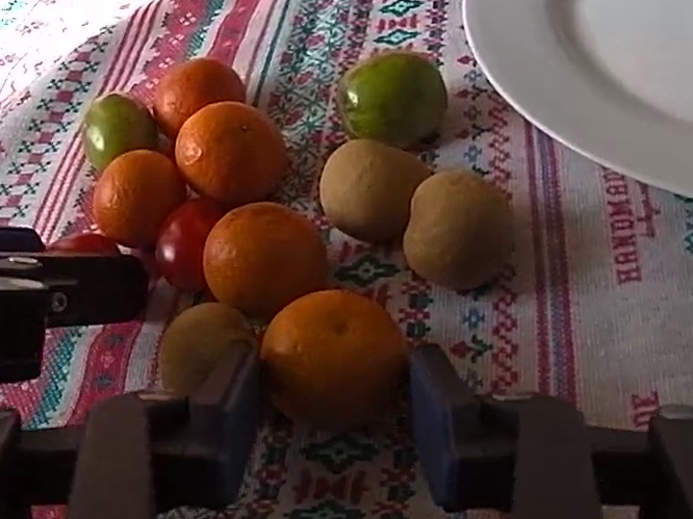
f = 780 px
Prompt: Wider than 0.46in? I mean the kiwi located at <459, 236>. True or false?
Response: true

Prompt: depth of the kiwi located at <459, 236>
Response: about 7.0in

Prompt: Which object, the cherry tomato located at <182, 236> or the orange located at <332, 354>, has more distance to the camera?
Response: the cherry tomato

